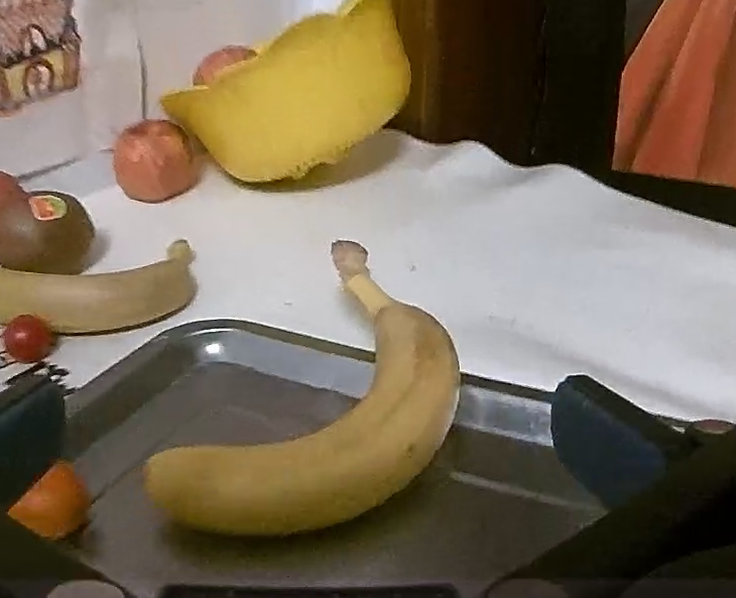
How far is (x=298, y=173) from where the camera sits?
1.857 ft

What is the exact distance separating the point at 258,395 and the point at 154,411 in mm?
50

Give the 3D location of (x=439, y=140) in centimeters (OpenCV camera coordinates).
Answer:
(7.0, -15.2, 72.0)

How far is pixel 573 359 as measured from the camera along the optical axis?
38.2 cm

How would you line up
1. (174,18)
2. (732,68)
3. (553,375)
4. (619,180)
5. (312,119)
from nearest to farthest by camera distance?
1. (553,375)
2. (312,119)
3. (174,18)
4. (732,68)
5. (619,180)

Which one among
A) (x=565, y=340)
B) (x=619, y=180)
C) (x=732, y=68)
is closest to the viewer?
(x=565, y=340)

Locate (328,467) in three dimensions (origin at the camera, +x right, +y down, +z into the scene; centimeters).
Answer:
(-1.4, 6.2, 27.2)

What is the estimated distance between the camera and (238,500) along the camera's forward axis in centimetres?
26.4

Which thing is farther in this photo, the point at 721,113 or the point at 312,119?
the point at 721,113

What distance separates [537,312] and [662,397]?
10.1cm

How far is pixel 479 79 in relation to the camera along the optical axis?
745 mm

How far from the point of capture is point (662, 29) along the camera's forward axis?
76.6cm

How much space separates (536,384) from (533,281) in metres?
0.11

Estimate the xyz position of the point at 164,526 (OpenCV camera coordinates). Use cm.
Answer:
(-7.7, 9.0, 27.7)

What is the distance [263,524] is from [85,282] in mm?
192

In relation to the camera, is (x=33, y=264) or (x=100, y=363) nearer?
(x=100, y=363)

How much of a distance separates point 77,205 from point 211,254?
94 millimetres

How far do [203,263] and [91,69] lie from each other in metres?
0.20

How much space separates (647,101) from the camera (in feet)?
2.67

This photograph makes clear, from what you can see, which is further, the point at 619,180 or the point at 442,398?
the point at 619,180

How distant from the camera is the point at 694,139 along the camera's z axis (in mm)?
812

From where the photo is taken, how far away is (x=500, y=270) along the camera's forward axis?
1.536 feet

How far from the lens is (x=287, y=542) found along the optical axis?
274mm
